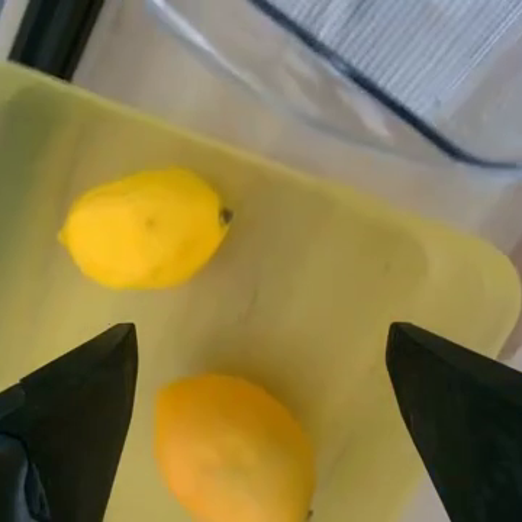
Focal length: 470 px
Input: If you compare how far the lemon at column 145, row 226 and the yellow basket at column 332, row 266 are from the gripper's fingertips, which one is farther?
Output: The yellow basket.
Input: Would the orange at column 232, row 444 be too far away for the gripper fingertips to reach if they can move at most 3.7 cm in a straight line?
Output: Yes.
